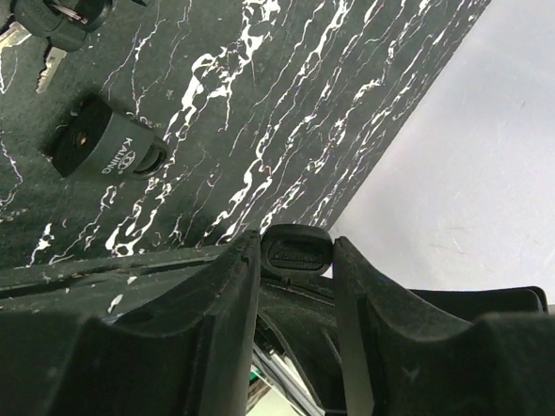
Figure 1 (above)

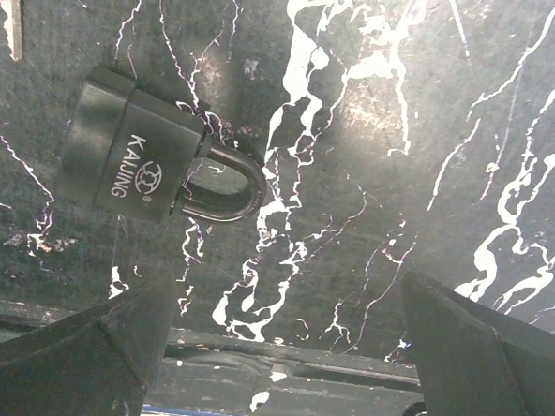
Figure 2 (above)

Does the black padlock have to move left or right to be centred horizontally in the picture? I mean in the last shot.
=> right
